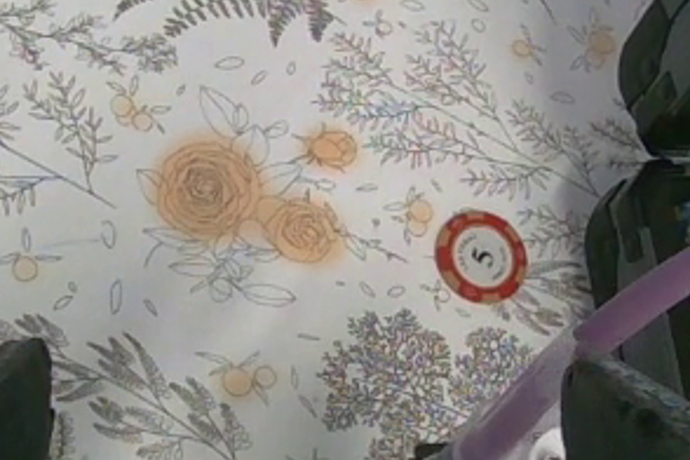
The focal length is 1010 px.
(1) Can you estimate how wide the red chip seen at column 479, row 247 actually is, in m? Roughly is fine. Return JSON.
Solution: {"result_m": 0.04}
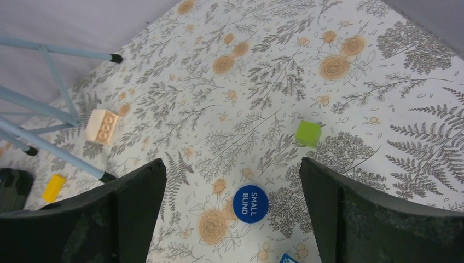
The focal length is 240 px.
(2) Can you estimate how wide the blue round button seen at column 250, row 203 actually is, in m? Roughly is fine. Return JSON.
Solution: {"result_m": 0.05}
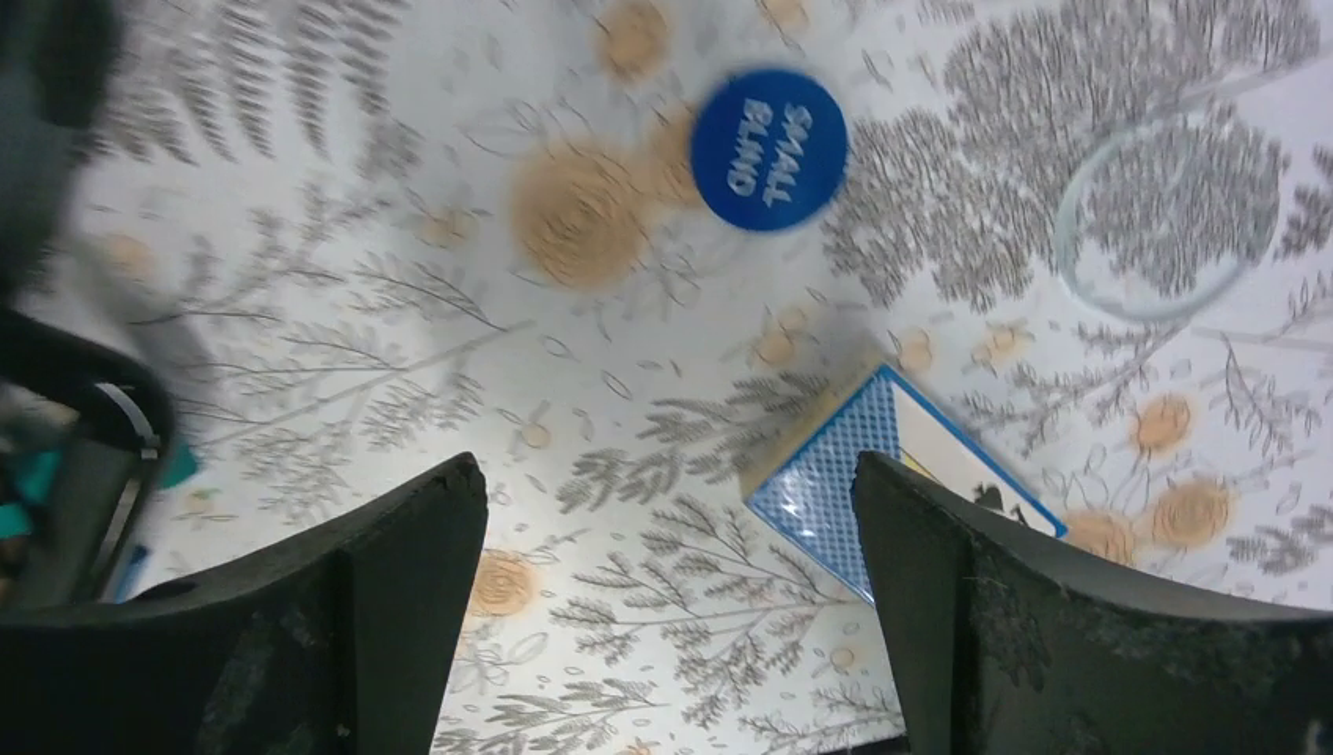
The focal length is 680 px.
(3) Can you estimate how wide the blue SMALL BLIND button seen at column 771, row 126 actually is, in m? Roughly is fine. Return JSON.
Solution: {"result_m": 0.05}
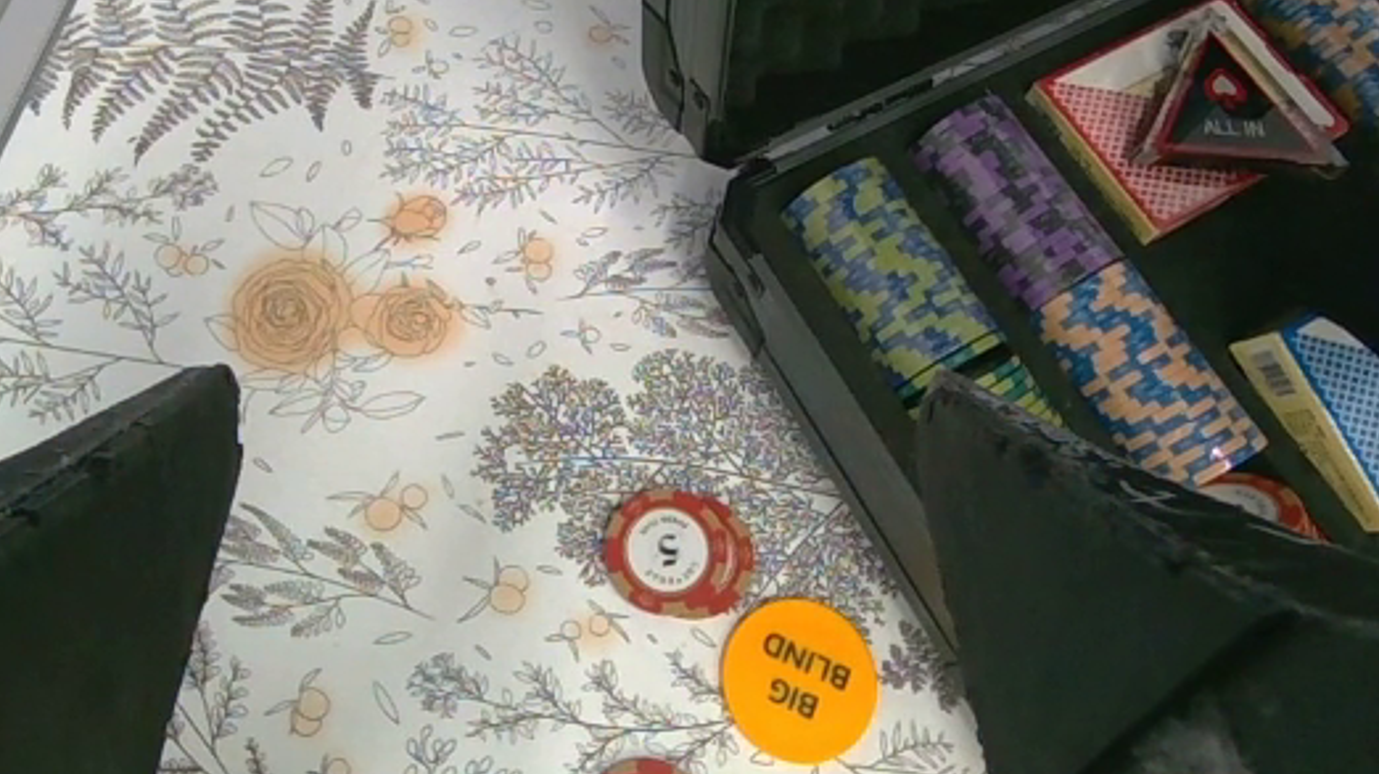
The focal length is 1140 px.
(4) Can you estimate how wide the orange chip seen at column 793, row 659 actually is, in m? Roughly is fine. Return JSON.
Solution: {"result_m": 0.05}
